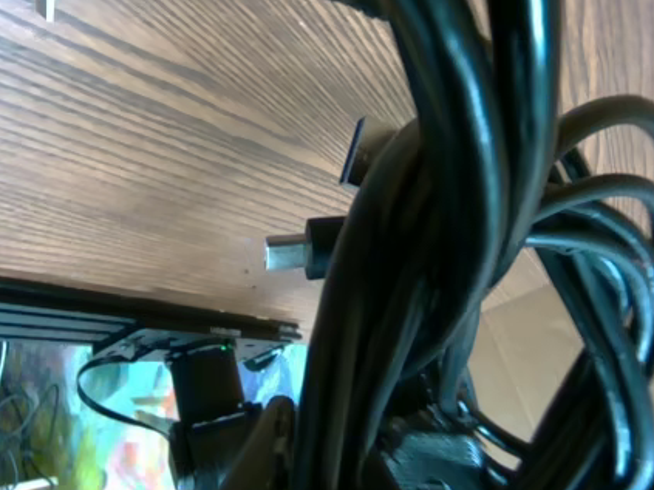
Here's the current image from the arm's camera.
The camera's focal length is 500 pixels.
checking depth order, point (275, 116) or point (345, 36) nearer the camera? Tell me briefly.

Point (345, 36) is nearer.

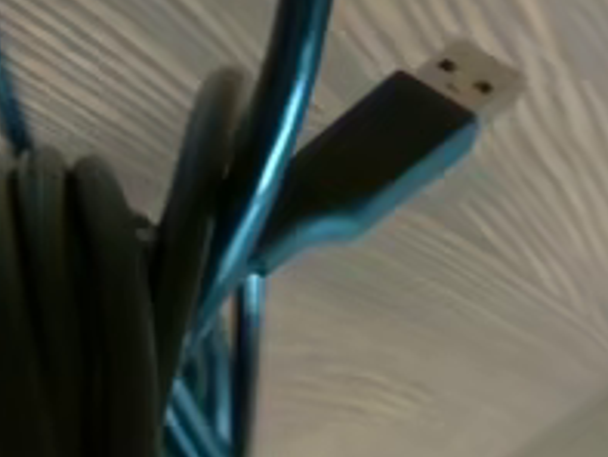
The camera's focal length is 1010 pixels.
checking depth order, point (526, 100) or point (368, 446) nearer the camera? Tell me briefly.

Point (526, 100) is nearer.

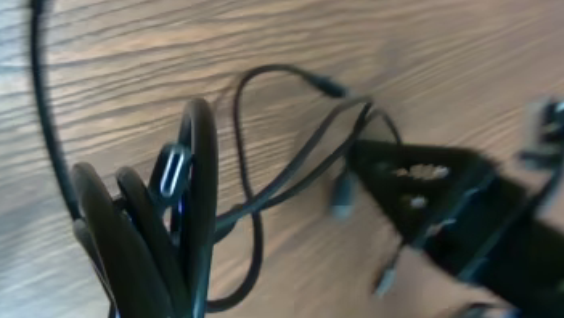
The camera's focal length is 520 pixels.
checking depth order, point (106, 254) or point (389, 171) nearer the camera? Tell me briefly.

Point (106, 254) is nearer.

